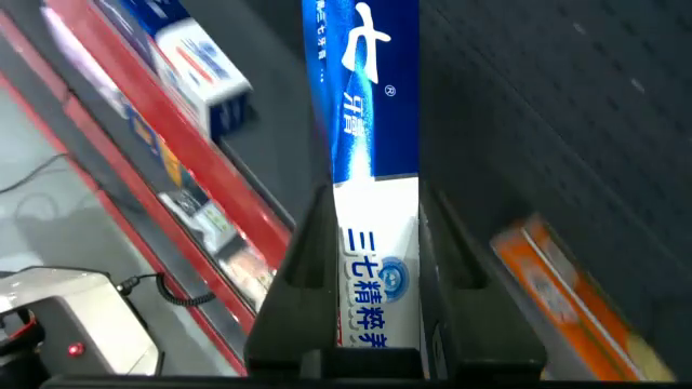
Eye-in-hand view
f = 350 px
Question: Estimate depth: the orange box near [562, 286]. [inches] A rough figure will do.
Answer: 13 inches or so.

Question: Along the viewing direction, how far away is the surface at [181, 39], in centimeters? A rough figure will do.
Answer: Maybe 27 centimeters.

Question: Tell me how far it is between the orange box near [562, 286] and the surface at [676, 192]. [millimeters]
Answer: Roughly 187 millimeters.

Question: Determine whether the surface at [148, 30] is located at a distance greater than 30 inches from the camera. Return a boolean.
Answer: false

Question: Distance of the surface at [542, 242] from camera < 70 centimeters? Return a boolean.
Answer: true

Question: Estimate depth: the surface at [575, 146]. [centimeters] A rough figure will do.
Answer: About 42 centimeters from the camera.

